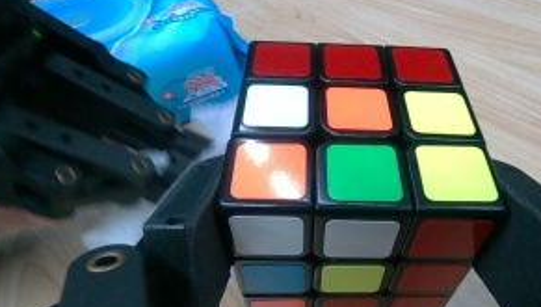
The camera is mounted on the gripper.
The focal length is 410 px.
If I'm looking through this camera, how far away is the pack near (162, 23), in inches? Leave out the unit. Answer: 10.5
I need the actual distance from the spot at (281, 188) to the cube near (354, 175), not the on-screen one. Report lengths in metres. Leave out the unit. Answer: 0.013
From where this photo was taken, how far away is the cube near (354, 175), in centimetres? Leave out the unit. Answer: 7.1
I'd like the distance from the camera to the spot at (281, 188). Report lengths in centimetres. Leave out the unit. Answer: 7.0
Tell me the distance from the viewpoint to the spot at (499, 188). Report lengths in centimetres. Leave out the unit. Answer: 6.9
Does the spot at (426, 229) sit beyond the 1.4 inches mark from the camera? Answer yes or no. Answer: Yes
